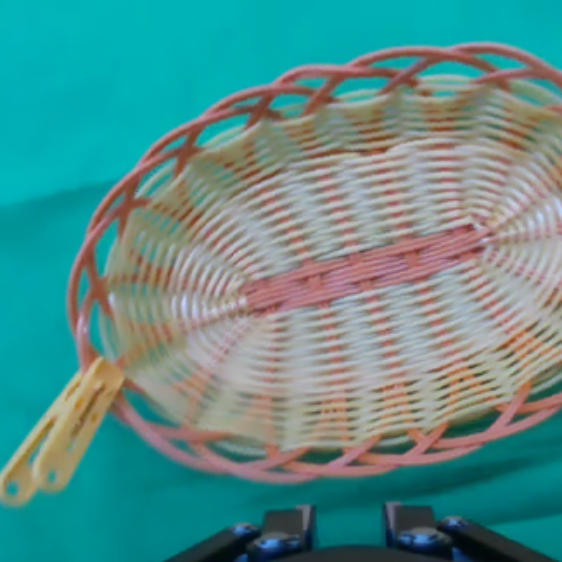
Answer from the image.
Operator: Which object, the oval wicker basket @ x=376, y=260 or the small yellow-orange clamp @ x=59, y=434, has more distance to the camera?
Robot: oval wicker basket
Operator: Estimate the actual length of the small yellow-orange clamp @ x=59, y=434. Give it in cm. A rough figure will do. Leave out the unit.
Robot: 6
